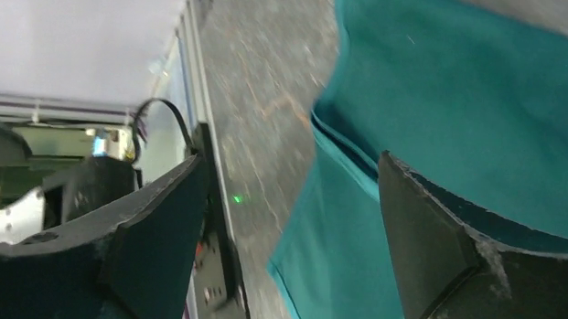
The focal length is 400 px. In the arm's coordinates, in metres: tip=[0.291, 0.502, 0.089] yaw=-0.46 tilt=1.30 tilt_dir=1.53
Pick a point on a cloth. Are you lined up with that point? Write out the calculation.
Cloth: at (533, 121)
Going straight down, the gripper lands at: (424, 169)
Gap right in the image ≈ 0.054 m
Gap up in the image ≈ 0.015 m
Image right, in the arm's axes = (cos(yaw), sin(yaw)) = (cos(-0.46), sin(-0.46)) = (0.896, -0.444)
Image up, in the arm's axes = (-sin(yaw), cos(yaw)) = (0.444, 0.896)
Move = gap right · image right + gap up · image up = 0.054 · (0.896, -0.444) + 0.015 · (0.444, 0.896) = (0.055, -0.011) m
Target = tip + move = (0.291, 0.502) + (0.055, -0.011) = (0.346, 0.491) m
Length of the move = √(0.055² + (-0.011)²) = 0.056 m
Lined up (within 0.02 m)? 0.056 ≥ 0.02, so no
